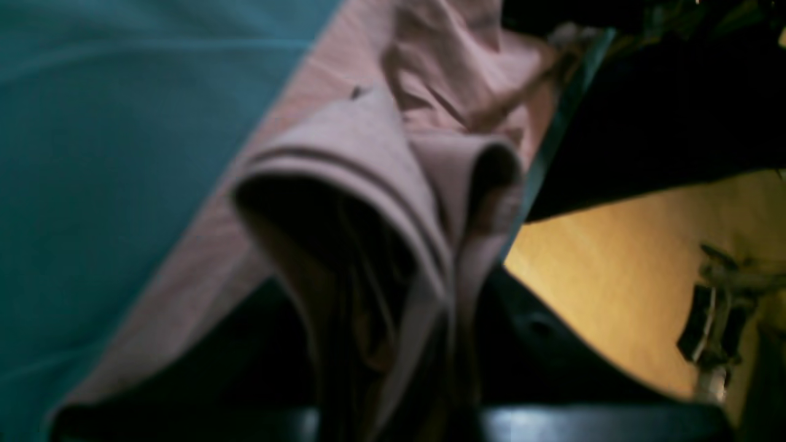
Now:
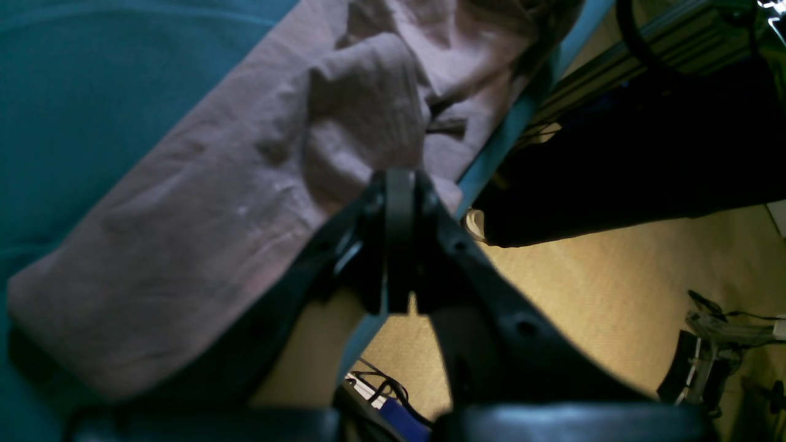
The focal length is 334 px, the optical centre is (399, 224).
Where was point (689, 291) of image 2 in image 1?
[700, 245]
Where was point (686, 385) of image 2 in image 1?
[705, 335]
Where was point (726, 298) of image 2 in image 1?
[736, 247]
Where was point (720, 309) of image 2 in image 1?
[732, 258]
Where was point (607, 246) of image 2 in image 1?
[617, 211]
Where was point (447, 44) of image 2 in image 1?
[496, 48]
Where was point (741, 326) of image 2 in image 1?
[753, 274]
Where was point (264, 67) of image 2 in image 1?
[309, 99]
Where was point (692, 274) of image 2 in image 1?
[702, 228]
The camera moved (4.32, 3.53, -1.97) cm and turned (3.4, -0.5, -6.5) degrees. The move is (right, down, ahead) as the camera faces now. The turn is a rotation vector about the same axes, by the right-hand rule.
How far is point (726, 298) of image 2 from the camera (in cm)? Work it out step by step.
Same point in image 1: (736, 247)
Lens distortion: small
Without the rotation = (736, 247) rotated by (-3.4, 0.5, 6.5) degrees = (739, 306)
Shift in x = 739 − 726 = 13 px
Pixels from centre = 739 − 399 = 340 px
Depth = (focal length × move right − pixels from centre × move ahead) ÷ shift = (334 × 4.32 − 340 × (-1.97)) ÷ 13 = (1442.88 − (-669.8)) ÷ 13 = 2112.68 ÷ 13 = 162.5 cm
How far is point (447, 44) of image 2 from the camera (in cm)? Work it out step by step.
Same point in image 1: (496, 48)
Lens distortion: small
Without the rotation = (496, 48) rotated by (-3.4, 0.5, 6.5) degrees = (514, 84)
Shift in x = 514 − 447 = 67 px
Pixels from centre = 514 − 399 = 115 px
Depth = (focal length × move right − pixels from centre × move ahead) ÷ shift = (334 × 4.32 − 115 × (-1.97)) ÷ 67 = (1442.88 − (-226.55)) ÷ 67 = 1669.43 ÷ 67 = 24.9 cm
